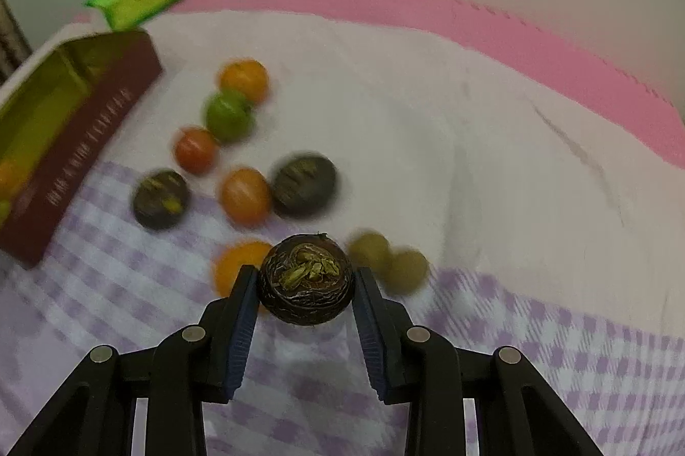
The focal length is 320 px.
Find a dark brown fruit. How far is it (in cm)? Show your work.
Location: (306, 286)
Endpoints: (260, 280), (354, 280)
Size in the image = 354 - 260 = 94 px
True size ~ 3.5 cm
Depth = focal length * true size / size in the image = 320 * 3.5 / 94 = 11.9 cm
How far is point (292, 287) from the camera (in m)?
0.109
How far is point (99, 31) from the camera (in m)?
0.364
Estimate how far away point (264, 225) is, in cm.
19.0
